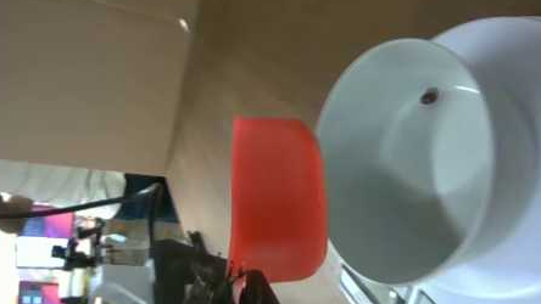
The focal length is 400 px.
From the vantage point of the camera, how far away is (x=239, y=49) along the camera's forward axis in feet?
2.09

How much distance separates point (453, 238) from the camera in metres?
0.21

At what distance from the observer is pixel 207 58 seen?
2.633ft

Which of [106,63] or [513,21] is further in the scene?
[106,63]

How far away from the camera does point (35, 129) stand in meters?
0.90

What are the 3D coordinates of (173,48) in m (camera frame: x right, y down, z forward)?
(-0.237, -0.254, 0.942)

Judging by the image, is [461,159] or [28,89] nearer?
[461,159]

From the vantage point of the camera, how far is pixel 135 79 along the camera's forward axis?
942 millimetres

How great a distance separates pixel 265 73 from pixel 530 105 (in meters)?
0.38

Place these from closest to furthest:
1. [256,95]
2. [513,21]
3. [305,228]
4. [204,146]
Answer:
[305,228] < [513,21] < [256,95] < [204,146]

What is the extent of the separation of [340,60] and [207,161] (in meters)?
0.40

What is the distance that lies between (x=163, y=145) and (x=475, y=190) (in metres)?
0.92

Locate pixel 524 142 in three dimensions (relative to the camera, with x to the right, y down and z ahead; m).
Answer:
(0.107, -0.004, 0.174)

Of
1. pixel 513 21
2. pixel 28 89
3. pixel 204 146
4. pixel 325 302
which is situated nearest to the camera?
pixel 513 21

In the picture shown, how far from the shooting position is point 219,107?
0.70m

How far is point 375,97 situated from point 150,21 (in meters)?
0.79

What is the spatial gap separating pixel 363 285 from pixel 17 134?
905 millimetres

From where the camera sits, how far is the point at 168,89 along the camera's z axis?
98.1cm

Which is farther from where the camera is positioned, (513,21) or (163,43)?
(163,43)

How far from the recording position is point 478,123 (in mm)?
206

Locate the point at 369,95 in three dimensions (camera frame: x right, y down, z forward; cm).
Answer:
(5.9, -3.4, 24.2)

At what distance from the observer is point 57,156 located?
0.95 meters

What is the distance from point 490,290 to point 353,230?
71 millimetres
